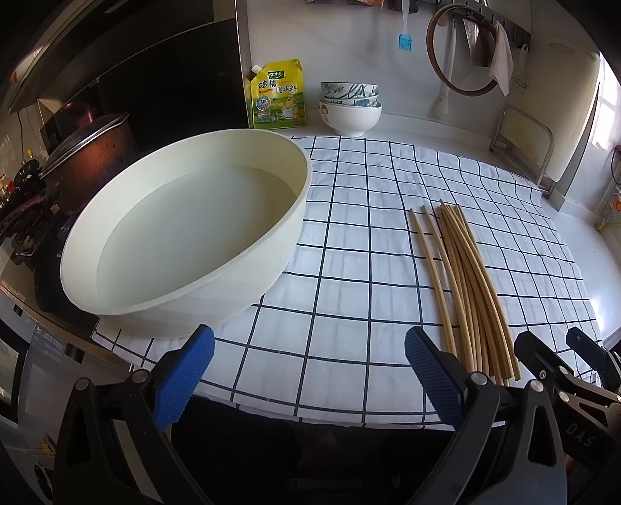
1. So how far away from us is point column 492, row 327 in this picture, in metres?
0.165 metres.
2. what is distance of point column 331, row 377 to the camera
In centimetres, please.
15.9 centimetres.
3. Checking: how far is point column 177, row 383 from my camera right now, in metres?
0.068 metres.
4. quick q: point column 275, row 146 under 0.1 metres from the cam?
No.
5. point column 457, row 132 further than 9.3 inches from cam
Yes.
